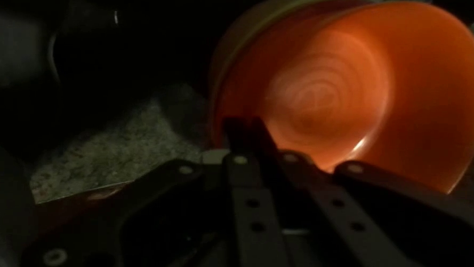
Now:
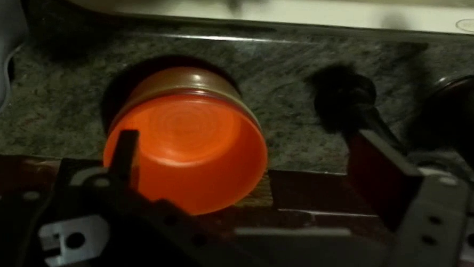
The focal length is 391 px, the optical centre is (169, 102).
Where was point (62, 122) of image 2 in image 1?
[126, 128]
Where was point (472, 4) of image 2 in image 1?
out of view
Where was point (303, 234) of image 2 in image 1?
on the gripper
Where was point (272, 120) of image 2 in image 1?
hidden
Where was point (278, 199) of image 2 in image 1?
hidden
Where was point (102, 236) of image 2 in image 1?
on the gripper
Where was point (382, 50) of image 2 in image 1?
out of view
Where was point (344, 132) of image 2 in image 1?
out of view
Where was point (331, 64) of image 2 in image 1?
out of view
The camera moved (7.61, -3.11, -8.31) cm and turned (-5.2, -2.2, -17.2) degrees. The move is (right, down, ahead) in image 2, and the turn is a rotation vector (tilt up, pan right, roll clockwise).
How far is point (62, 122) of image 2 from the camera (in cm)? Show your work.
In image 1: (126, 128)
Lens distortion: small
Without the rotation = (126, 128) rotated by (5.2, 2.2, 17.2) degrees = (140, 81)
Parallax in x = 140 - 62 = 78 px
Pixels from centre = 140 - 169 = -29 px
Depth = (focal length × move right - pixels from centre × move ahead) / parallax = (391 × 7.61 - (-29) × (-8.31)) / 78 = (2975.51 - 240.99) / 78 = 2734.52 / 78 = 35.1 cm
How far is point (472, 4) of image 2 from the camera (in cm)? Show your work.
In image 1: out of view, so can't triangulate
Estimated depth ≈ 33.3 cm
